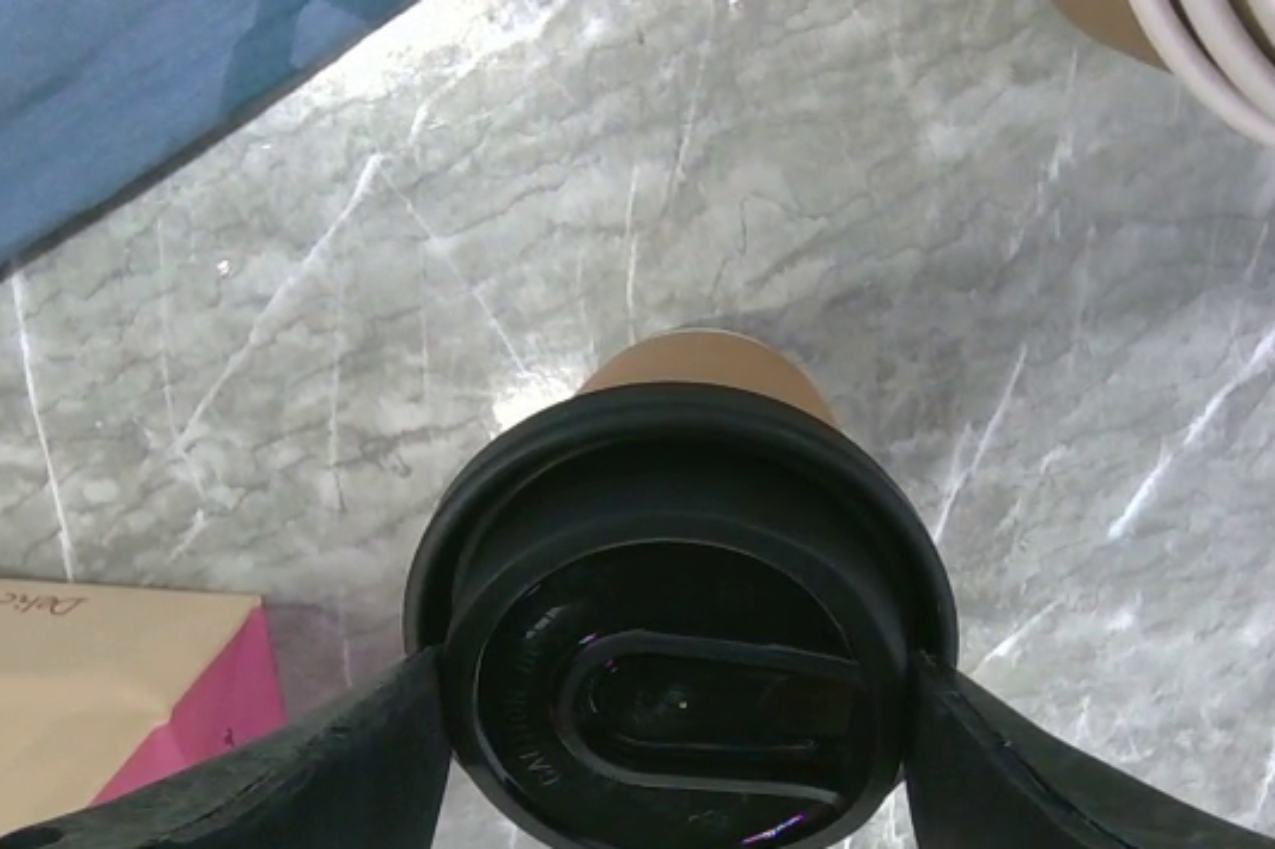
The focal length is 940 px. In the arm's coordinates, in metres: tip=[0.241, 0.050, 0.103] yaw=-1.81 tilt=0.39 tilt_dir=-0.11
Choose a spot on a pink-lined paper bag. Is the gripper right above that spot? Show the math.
Pink-lined paper bag: at (70, 694)
Spot straight below the gripper: (673, 676)
Error right in the picture ~ -0.144 m
Error up in the picture ~ -0.041 m
Picture right, in the arm's axes = (cos(yaw), sin(yaw)) = (cos(-1.81), sin(-1.81)) = (-0.237, -0.972)
Picture up, in the arm's axes = (-sin(yaw), cos(yaw)) = (0.972, -0.237)
Move = error right * picture right + error up * picture up = -0.144 * (-0.237, -0.972) + (-0.041) * (0.972, -0.237) = (-0.006, 0.150) m
Goal = tip + move = (0.241, 0.050) + (-0.006, 0.150) = (0.235, 0.200) m
Length of the move = sqrt((-0.006)**2 + 0.150**2) = 0.150 m
Lined up (within 0.02 m)? 0.150 >= 0.02, so no
